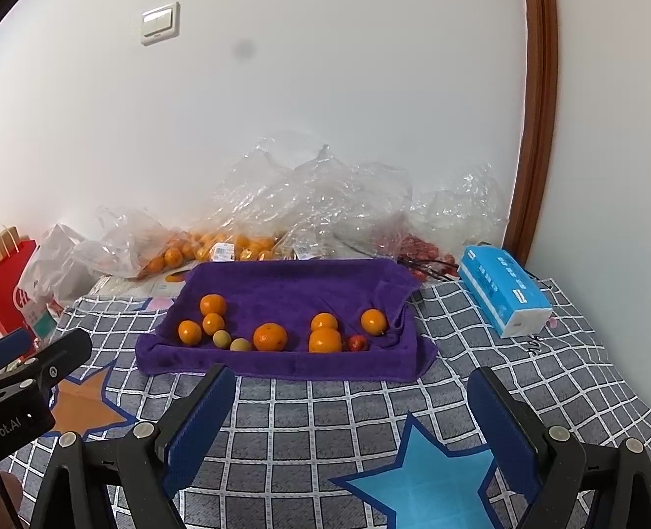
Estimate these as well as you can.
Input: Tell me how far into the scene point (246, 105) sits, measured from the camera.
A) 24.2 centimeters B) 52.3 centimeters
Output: B)
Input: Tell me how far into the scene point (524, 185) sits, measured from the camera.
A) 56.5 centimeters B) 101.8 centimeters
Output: A)
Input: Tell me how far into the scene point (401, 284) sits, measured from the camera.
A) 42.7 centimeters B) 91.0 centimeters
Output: A)
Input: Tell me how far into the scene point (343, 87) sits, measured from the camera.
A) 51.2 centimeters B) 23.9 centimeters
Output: A)
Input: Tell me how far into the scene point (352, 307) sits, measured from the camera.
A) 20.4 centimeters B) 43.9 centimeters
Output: B)
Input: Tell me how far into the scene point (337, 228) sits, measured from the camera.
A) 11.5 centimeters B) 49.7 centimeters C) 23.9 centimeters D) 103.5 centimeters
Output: B)
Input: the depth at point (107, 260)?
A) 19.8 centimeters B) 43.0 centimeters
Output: B)
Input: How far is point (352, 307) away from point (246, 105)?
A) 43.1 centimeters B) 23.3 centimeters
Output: A)
